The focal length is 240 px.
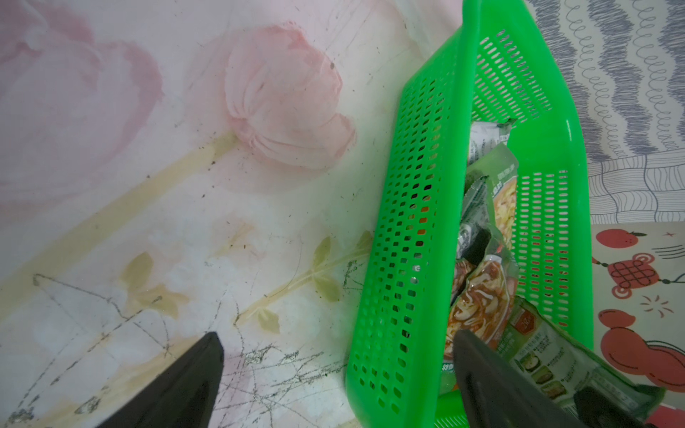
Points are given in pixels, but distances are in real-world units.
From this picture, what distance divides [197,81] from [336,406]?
9.45 inches

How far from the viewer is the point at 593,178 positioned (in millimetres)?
523

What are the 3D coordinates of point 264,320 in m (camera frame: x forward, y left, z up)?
(0.162, 0.050, -0.071)

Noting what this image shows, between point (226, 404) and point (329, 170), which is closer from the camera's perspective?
point (226, 404)

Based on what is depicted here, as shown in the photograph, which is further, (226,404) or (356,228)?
(356,228)

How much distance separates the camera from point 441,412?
0.24m

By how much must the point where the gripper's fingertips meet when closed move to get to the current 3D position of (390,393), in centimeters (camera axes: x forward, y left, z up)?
(3.4, -2.8, -4.4)

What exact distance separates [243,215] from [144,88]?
8.6 centimetres

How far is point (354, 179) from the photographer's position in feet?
0.70

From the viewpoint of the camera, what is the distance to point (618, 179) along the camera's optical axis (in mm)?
499

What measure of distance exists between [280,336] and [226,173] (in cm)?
11.1

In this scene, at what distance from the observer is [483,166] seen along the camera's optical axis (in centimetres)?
20.6

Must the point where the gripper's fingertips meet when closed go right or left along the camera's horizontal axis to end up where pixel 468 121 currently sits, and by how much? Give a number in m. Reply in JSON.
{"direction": "right", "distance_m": 0.074}

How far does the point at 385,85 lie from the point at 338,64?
5.7 centimetres

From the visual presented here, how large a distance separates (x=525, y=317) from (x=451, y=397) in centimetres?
11.2

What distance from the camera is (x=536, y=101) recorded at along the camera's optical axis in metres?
0.27

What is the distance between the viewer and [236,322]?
0.15 meters

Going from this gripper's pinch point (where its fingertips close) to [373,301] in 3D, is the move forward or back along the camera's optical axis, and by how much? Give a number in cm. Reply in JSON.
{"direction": "forward", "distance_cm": 8.4}

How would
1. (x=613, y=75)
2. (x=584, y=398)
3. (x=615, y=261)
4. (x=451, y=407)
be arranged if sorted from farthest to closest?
(x=613, y=75)
(x=615, y=261)
(x=451, y=407)
(x=584, y=398)

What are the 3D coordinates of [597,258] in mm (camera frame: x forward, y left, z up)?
(310, -336, -60)

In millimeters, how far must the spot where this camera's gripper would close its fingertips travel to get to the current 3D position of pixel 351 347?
109

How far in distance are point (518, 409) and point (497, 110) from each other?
12.26 inches

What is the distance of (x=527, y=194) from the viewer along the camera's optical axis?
1.017 feet

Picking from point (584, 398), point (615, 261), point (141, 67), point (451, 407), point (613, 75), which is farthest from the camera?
point (613, 75)

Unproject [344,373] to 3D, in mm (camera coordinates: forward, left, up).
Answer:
(194, -5, -125)

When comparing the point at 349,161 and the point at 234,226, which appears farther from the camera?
the point at 349,161

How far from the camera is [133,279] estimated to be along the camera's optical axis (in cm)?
12.7
